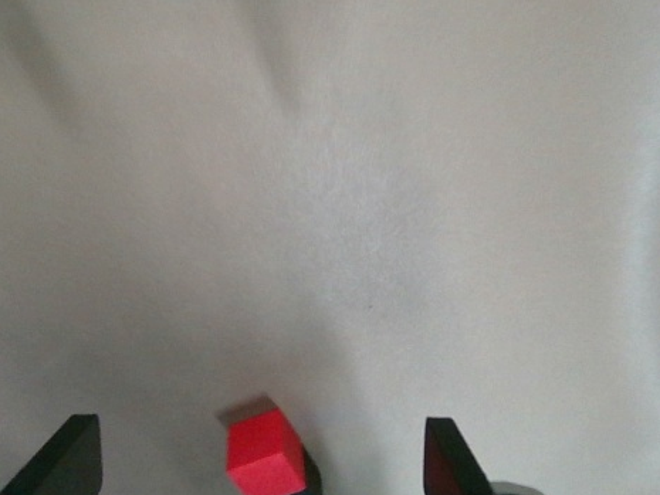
* **the red cube at column 263, row 458 distance from viewpoint:** 28.4 cm
* **point column 656, row 163 z-depth:** 26.9 cm
* **point column 4, row 34 compared to point column 525, row 104, nearer:** point column 4, row 34
* **nearer the camera, point column 136, row 461 or point column 375, row 192:** point column 375, row 192
* **point column 132, row 311 distance to camera:** 27.7 cm
* **point column 576, row 321 observed depth:** 31.6 cm
